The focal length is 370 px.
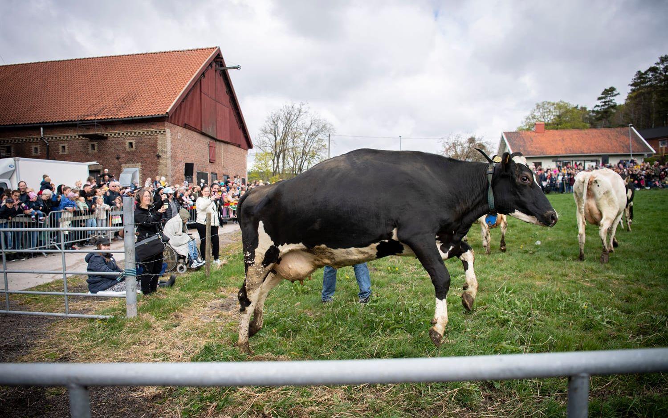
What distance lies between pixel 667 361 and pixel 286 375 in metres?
1.04

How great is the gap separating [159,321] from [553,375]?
534cm

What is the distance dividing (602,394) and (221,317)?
4.47 meters

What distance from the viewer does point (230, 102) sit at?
1293 inches

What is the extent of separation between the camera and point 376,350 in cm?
387

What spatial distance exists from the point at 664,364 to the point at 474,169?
328 centimetres

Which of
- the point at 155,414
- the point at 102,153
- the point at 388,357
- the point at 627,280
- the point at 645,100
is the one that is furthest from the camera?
the point at 645,100

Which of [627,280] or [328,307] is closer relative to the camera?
[328,307]

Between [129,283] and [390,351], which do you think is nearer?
[390,351]

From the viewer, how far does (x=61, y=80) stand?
90.3 ft

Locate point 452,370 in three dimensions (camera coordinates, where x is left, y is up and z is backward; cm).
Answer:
(-32, -44, -102)

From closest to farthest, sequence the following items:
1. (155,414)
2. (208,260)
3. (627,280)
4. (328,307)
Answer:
(155,414) → (328,307) → (627,280) → (208,260)

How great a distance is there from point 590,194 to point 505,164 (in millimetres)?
5650

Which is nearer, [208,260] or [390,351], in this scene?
[390,351]

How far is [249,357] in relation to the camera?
3971 millimetres

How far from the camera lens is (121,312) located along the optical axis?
18.4 ft

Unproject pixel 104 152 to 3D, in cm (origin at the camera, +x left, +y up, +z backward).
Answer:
(1491, 369, -2417)

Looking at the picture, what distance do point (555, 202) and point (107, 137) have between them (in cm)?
2687

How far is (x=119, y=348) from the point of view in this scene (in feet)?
14.4

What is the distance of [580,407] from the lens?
1.07m

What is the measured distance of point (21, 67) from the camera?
96.0 ft

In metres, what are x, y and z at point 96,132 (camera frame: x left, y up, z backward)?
(15.28, 4.91, -23.94)

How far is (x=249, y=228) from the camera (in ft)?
14.0
